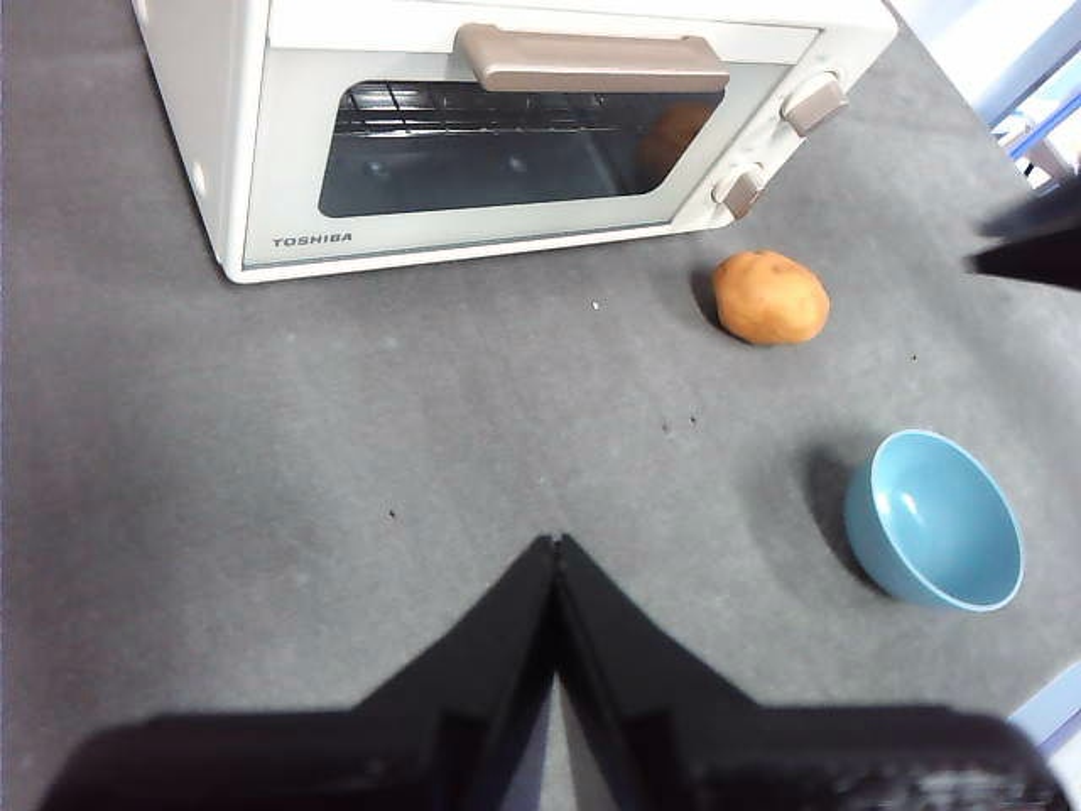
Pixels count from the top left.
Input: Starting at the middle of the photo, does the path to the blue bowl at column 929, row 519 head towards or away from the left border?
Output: away from
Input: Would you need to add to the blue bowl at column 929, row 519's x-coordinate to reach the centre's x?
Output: no
